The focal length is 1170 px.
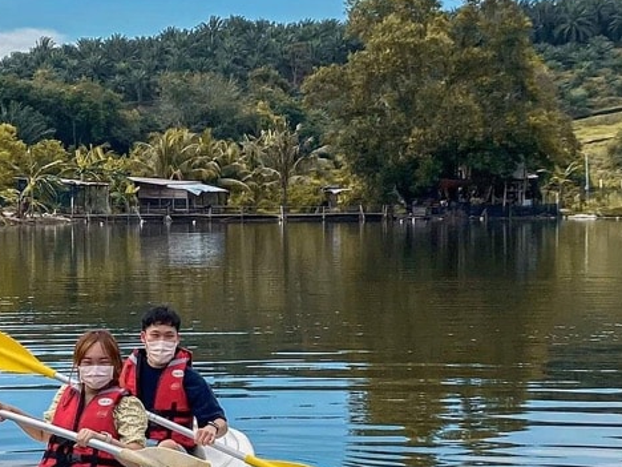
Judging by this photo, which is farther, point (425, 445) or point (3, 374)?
point (3, 374)

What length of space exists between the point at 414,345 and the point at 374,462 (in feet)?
21.7

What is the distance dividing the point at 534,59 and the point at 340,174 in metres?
15.9

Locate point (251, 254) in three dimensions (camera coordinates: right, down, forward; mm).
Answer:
(-1897, 682, 37658)

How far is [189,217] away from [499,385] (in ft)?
215

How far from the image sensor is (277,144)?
78849mm

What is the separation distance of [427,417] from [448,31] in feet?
194

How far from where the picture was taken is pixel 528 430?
1022 centimetres

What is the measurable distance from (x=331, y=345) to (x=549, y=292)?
28.2 ft

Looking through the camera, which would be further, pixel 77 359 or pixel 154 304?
pixel 154 304

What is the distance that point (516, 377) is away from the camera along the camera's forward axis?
1309 centimetres

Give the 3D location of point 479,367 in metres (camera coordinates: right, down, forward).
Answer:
(1.97, 1.57, 13.78)

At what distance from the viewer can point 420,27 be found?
220 feet

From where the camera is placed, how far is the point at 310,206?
79.5 m

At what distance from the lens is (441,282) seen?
1001 inches

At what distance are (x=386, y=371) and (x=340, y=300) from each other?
8.19 metres

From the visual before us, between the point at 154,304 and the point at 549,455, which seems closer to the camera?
the point at 549,455

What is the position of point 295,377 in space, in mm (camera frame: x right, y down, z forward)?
(-169, 1600, 13048)

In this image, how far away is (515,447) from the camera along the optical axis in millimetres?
9547

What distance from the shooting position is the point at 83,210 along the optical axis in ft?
260

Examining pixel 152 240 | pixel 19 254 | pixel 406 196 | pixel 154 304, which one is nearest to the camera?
pixel 154 304

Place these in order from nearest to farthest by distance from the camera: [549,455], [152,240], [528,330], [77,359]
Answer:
[77,359] < [549,455] < [528,330] < [152,240]

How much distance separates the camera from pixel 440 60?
67342 millimetres
